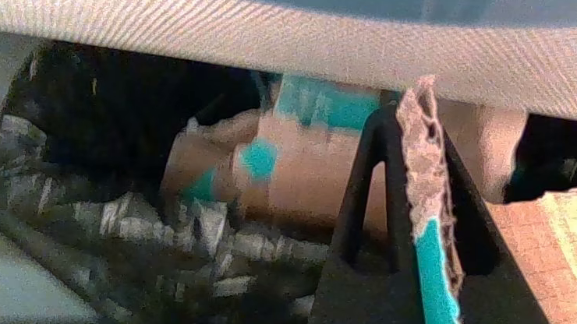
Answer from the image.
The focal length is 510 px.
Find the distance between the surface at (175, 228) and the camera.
0.196 metres
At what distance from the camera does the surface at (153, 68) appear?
0.293 metres
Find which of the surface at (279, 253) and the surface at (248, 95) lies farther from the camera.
The surface at (248, 95)
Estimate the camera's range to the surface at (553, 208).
0.123 metres
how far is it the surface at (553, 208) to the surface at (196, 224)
0.124 metres
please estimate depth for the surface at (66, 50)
0.252 metres
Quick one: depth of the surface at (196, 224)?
0.193 metres
